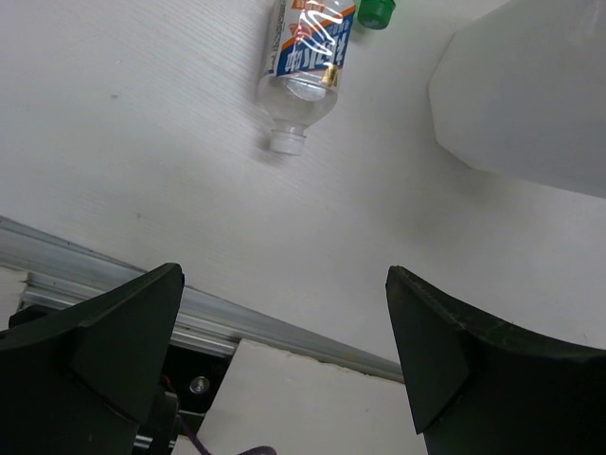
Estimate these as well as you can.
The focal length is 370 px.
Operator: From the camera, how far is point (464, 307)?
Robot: 3.9 in.
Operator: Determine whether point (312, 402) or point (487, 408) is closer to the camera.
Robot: Point (487, 408).
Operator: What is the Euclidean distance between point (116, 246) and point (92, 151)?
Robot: 3.5 in.
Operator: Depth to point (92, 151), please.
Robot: 12.6 in.
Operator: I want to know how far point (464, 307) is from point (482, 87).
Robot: 11.7 in.
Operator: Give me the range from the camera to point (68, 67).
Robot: 11.9 in.
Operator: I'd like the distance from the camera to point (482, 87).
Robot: 12.9 in.
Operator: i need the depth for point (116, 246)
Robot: 13.5 in.
